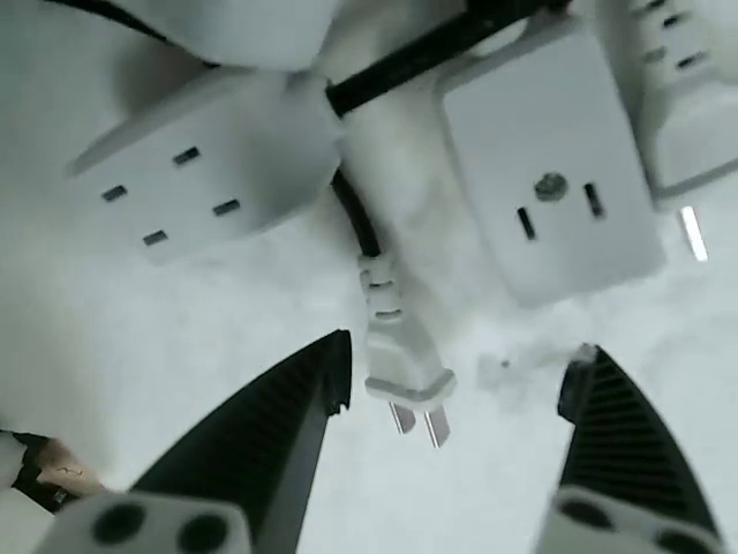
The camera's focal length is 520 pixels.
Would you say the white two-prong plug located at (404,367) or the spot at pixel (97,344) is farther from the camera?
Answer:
the spot at pixel (97,344)
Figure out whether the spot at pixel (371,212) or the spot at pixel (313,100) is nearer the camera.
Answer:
the spot at pixel (313,100)
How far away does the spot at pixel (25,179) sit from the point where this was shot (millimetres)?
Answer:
133 millimetres
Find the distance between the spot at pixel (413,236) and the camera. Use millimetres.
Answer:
125 millimetres
